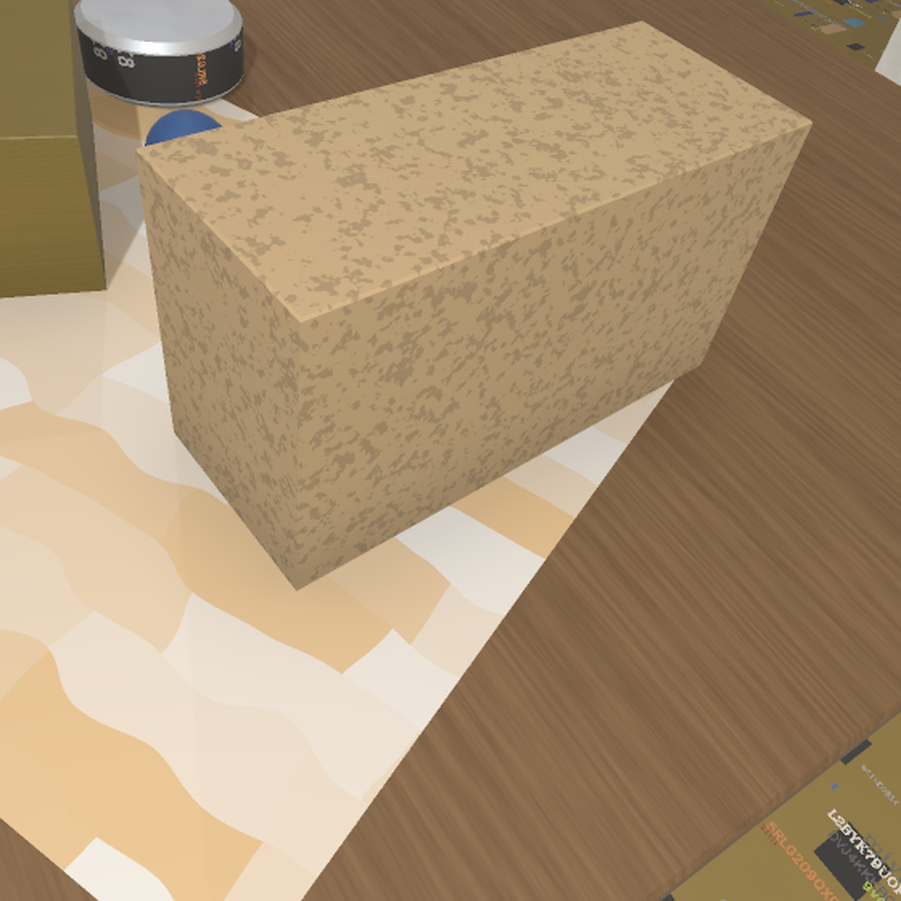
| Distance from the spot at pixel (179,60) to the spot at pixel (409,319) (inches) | 11.9 |
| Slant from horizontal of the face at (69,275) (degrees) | 90 |
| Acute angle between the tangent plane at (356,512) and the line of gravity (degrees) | 0 |
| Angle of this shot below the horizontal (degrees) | 48 |
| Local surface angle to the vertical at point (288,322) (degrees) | 1 |
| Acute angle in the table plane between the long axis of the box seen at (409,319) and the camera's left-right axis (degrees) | 39 |
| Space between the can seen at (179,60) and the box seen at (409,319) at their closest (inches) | 7.8 |
